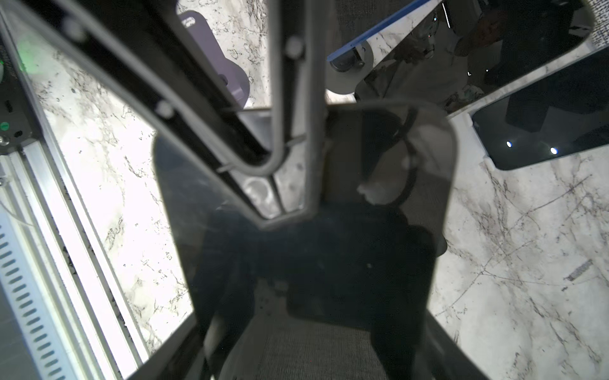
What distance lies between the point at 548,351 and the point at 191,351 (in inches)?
17.94

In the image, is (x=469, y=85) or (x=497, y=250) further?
(x=497, y=250)

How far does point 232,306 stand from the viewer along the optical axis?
61 millimetres

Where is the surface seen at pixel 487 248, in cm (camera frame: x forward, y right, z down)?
(28.4, 25.6, 8.3)

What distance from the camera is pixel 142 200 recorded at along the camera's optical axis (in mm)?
277

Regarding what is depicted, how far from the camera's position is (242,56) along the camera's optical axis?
0.933 ft

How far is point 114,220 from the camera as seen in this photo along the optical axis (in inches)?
10.83

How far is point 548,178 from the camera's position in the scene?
0.947 feet

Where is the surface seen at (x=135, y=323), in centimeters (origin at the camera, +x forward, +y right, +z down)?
(27.2, -20.5, 17.0)

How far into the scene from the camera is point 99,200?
0.904 feet

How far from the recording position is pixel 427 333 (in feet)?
0.205

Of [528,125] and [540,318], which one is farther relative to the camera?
[540,318]

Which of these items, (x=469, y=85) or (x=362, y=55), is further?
(x=362, y=55)

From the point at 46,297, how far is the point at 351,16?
0.466 metres

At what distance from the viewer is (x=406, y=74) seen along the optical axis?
0.617 feet

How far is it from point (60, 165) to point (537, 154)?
1.788ft

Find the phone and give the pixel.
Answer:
(313, 263)

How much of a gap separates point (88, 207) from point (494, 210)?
53.6 centimetres
